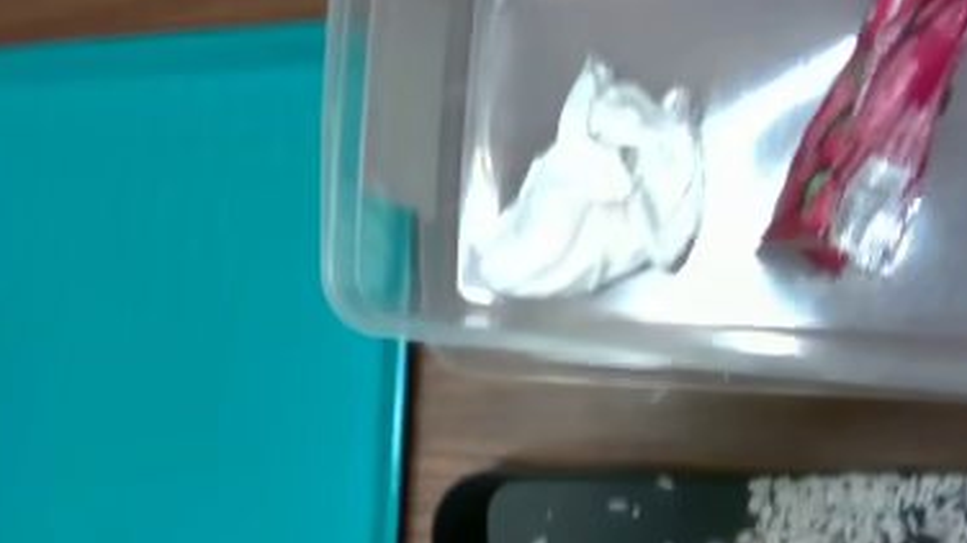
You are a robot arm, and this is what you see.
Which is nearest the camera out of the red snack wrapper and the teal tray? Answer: red snack wrapper
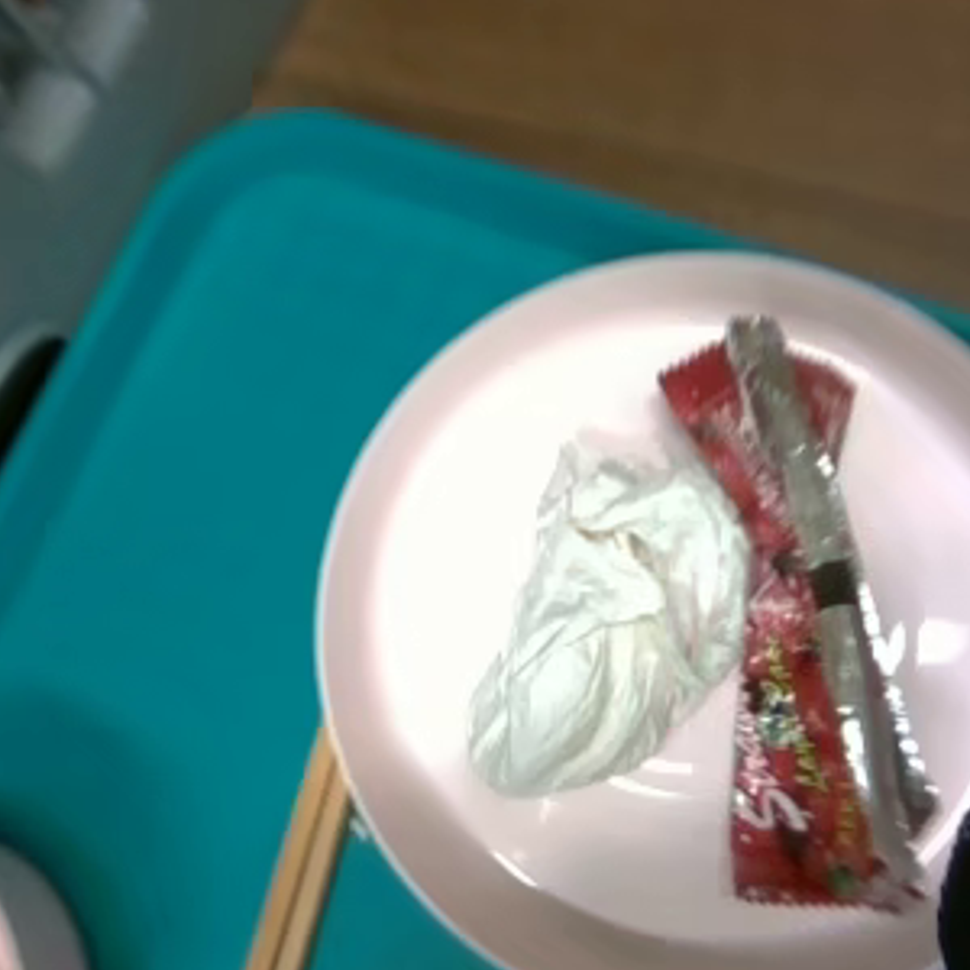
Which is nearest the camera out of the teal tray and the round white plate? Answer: round white plate
